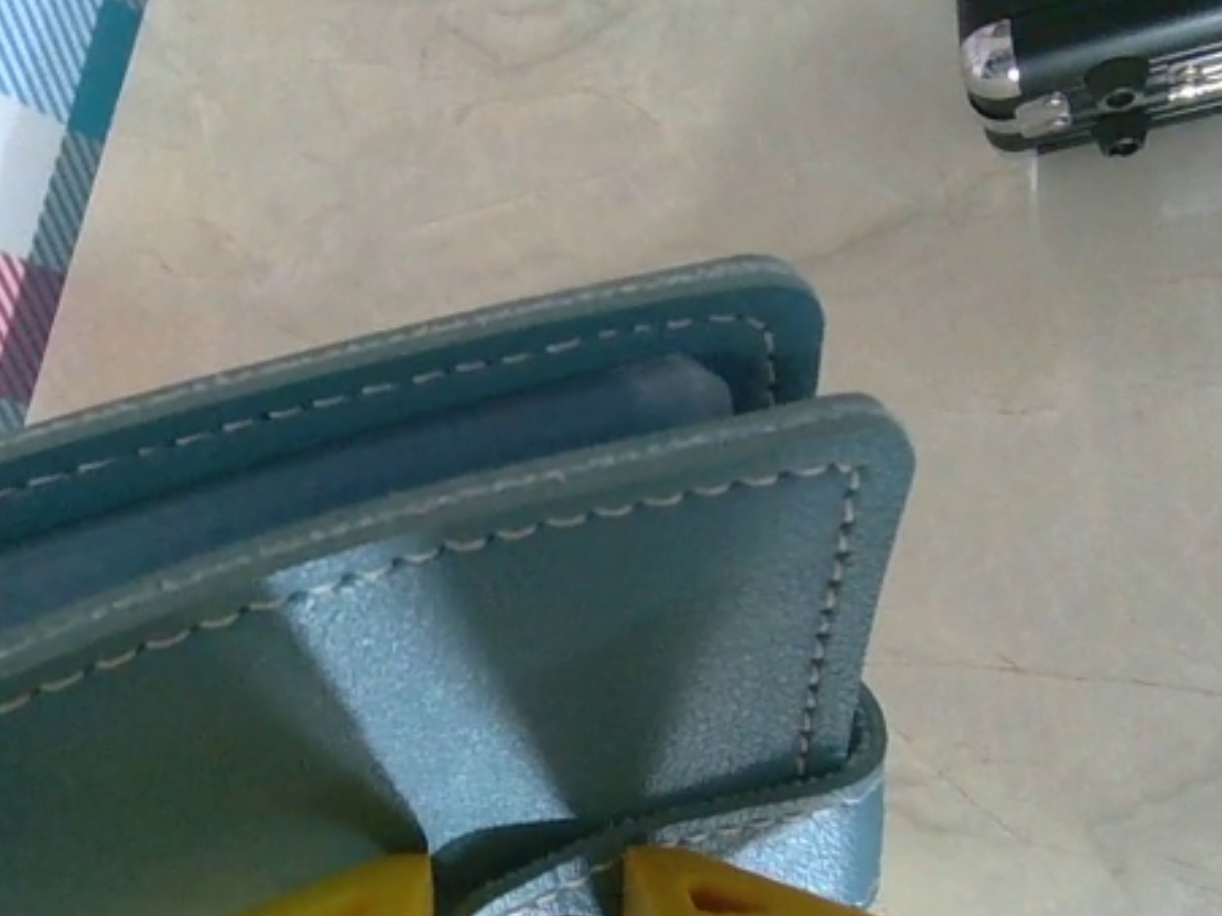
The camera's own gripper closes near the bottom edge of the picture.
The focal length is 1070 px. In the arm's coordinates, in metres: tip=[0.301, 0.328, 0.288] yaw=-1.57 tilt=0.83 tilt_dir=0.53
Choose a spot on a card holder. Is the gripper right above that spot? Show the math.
Card holder: pixel (334, 665)
Spot straight below the gripper: (530, 909)
Error right in the picture ≈ 0.004 m
Error up in the picture ≈ 0.018 m
Picture right, in the arm's axes = (cos(yaw), sin(yaw)) = (cos(-1.57), sin(-1.57)) = (0.001, -1.000)
Picture up, in the arm's axes = (-sin(yaw), cos(yaw)) = (1.000, 0.001)
Move = error right × picture right + error up × picture up = 0.004 × (0.001, -1.000) + 0.018 × (1.000, 0.001) = (0.018, -0.004) m
New position = tip + move = (0.301, 0.328) + (0.018, -0.004) = (0.319, 0.324) m
Length of the move = √(0.018² + (-0.004)²) = 0.018 m
Lined up (within 0.02 m)? 0.018 < 0.02, so yes
